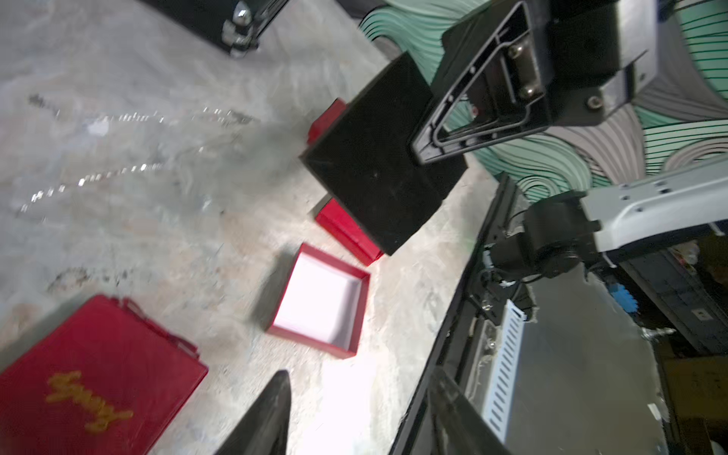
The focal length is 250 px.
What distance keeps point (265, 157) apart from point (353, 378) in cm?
25.0

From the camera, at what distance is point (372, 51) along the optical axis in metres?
0.552

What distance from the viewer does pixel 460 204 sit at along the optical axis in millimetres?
472

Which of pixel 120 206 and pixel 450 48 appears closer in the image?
pixel 450 48

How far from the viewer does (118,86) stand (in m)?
0.258

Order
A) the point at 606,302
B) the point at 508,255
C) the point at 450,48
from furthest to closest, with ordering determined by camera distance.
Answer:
the point at 606,302 > the point at 508,255 > the point at 450,48

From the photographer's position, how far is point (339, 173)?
13.5 cm

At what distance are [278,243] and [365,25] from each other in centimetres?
62.2

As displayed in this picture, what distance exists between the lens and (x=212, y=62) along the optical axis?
32.8 cm

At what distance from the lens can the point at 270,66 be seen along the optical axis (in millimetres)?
379

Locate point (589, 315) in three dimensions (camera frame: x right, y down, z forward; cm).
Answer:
(48.0, 16.3, 53.2)

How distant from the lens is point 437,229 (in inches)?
16.17

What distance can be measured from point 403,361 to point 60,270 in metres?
0.303

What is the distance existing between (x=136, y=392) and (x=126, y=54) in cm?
31.9

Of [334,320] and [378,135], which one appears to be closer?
[378,135]

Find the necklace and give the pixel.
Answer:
(129, 118)

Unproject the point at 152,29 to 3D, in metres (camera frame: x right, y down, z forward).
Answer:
(-0.247, -0.228, 0.305)

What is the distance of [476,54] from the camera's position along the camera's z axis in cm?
13.7
